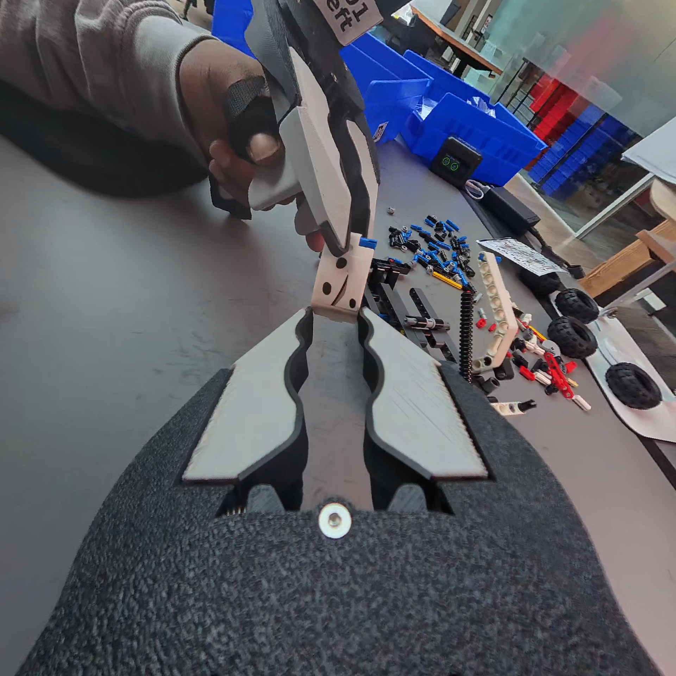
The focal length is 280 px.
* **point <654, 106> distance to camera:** 292.5 centimeters
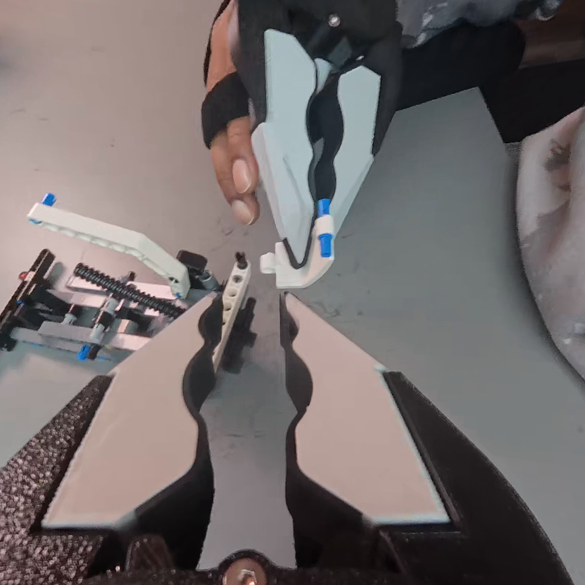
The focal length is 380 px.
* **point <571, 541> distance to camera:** 17.1 centimeters
